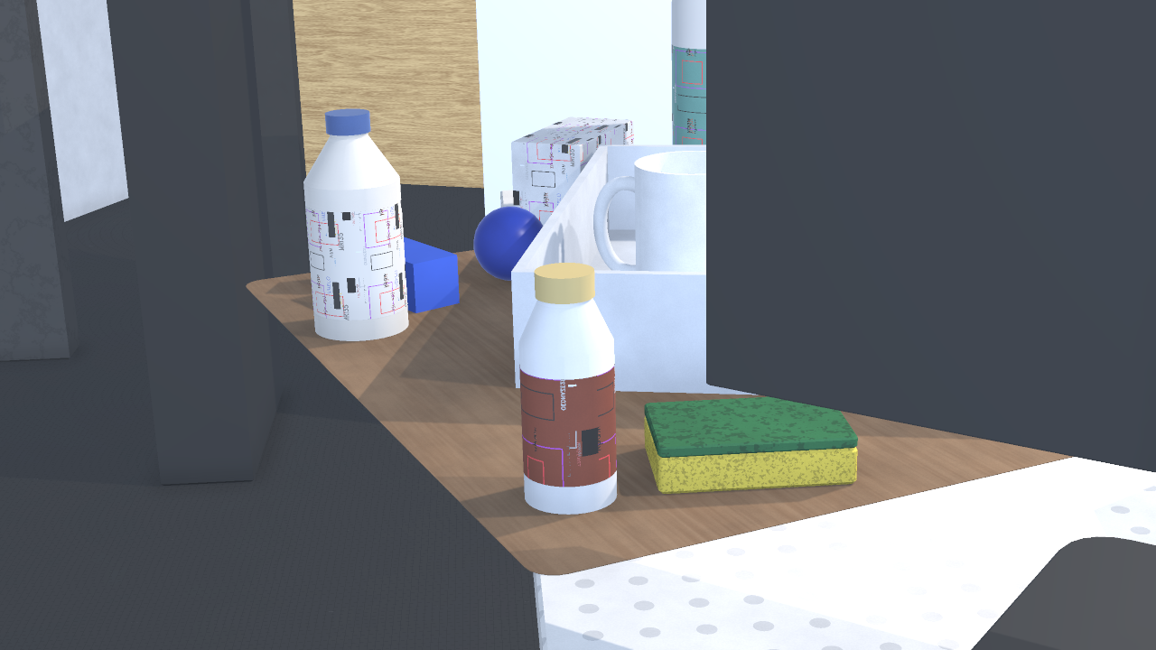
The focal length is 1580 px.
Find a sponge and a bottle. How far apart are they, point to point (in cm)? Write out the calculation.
Sponge: at (747, 445), depth ≈ 81.6 cm
Bottle: at (355, 235), depth ≈ 106.1 cm
Offset in the image plane ≈ 26.6 cm
Depth offset = 106.1 - 81.6 = 24.5 cm
Total distance = sqrt(offset in the image plane^2 + depth offset^2) = sqrt(26.6^2 + 24.5^2) = 36.2 cm
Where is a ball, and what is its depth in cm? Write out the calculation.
Pixel: (504, 239)
Edges: (484, 269), (520, 209)
Size in pixels = sqrt((520 - 484)^2 + (269 - 209)^2) = 70 px
True size ≈ 5.3 cm
Distance from the camera = focal length * true size / size in pixels = 1580 * 5.3 / 70 = 119.6 cm
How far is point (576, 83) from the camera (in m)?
2.440
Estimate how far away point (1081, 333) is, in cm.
63.2
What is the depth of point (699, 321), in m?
0.953
